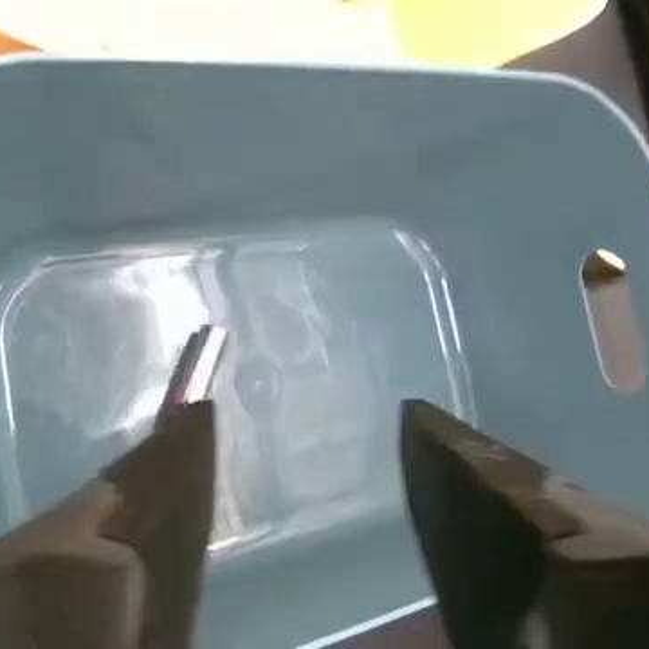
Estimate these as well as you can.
the blurred silver battery at (191, 366) horizontal side vs hand:
Left
